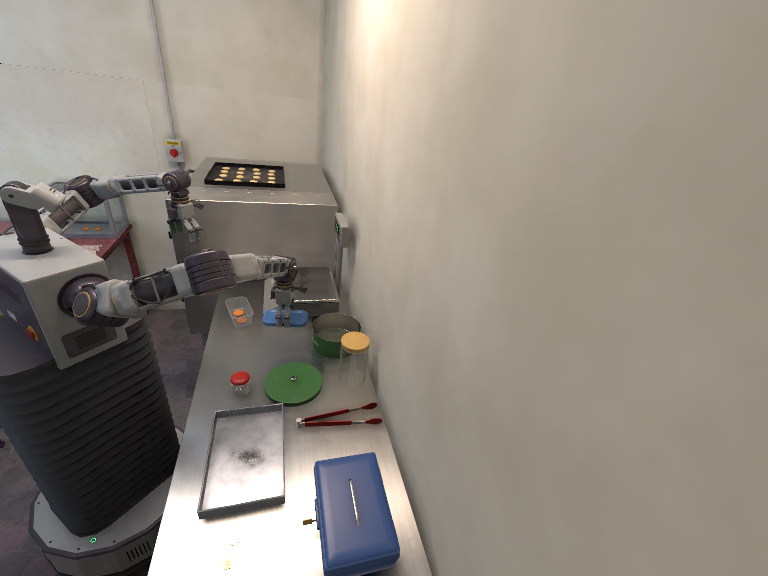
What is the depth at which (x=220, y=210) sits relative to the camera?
5.395 feet

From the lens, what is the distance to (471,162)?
1.953ft

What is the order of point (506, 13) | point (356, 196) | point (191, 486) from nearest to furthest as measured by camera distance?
point (506, 13)
point (191, 486)
point (356, 196)

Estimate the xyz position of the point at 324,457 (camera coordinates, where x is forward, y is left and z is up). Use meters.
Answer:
(1.021, 0.172, -0.489)

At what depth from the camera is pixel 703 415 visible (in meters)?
0.28

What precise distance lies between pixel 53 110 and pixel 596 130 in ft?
9.84

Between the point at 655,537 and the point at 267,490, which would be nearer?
the point at 655,537

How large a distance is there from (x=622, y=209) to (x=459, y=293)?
33.6cm

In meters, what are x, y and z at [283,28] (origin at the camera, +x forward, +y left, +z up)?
(2.228, 0.633, 1.636)

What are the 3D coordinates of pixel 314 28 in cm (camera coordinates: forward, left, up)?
(226.7, 44.6, 166.5)

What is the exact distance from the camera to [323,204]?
5.768 feet

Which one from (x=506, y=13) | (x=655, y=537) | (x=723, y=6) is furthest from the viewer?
(x=506, y=13)

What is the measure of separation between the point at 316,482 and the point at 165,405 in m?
0.90

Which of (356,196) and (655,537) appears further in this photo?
(356,196)

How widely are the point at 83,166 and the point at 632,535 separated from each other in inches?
124.21

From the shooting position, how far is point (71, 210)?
1.33m

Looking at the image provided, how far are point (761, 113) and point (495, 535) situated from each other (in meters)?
0.60

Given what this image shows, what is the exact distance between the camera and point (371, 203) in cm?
125.0

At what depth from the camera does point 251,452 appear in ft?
3.29

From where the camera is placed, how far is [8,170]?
2.24m

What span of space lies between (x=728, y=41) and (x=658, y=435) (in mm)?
311

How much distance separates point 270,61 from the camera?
2.30m

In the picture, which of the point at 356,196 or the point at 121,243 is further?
the point at 121,243
